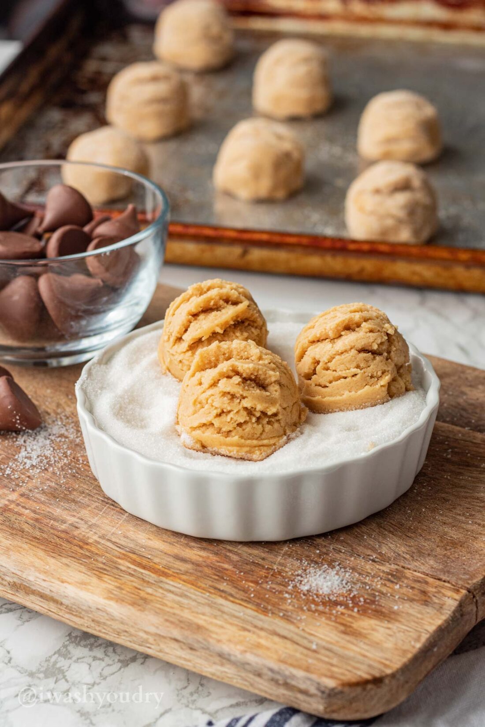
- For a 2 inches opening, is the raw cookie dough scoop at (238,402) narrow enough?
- Yes.
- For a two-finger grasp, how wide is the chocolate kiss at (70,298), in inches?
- About 0.8 inches.
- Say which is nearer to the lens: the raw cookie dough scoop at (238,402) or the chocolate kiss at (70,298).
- The raw cookie dough scoop.
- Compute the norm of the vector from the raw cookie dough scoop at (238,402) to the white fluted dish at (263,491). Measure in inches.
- About 1.1 inches.
